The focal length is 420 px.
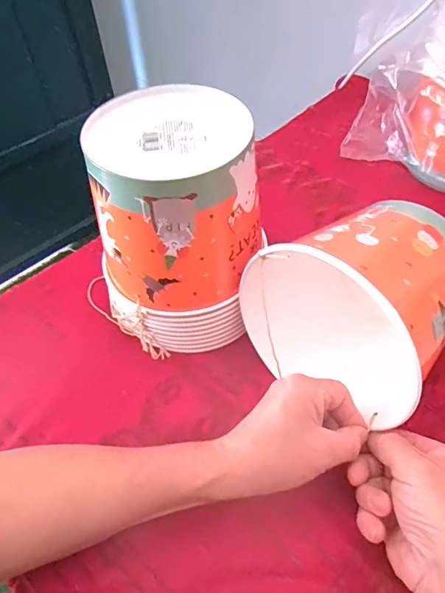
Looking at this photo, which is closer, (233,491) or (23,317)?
(233,491)

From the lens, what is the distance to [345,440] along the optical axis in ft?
0.98

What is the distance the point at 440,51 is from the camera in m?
0.45

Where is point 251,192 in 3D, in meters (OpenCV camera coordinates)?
(0.023, -0.083, 0.338)

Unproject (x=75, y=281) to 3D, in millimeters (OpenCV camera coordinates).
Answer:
(-174, -18, 500)

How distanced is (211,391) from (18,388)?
0.19 meters

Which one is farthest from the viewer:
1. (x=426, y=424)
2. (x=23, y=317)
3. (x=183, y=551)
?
(x=23, y=317)

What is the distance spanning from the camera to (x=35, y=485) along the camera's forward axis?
28.4cm

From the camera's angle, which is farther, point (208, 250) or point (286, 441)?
point (208, 250)

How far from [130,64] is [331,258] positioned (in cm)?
133.1

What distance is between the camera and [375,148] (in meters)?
0.61

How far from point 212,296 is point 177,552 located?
0.661ft

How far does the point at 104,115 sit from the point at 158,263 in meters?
0.13

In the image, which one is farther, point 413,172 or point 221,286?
point 413,172

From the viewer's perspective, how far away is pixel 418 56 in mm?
480

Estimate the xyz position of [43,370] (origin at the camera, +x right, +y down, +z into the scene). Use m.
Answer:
(-0.178, 0.074, 0.422)

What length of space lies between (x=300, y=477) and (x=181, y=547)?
109 millimetres

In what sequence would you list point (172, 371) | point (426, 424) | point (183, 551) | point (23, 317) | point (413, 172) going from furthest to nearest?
point (413, 172) → point (23, 317) → point (172, 371) → point (426, 424) → point (183, 551)

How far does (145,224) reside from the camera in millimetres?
314

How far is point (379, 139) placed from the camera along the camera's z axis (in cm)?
60.5

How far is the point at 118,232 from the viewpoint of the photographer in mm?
335

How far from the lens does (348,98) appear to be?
69.0cm

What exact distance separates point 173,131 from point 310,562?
345 millimetres
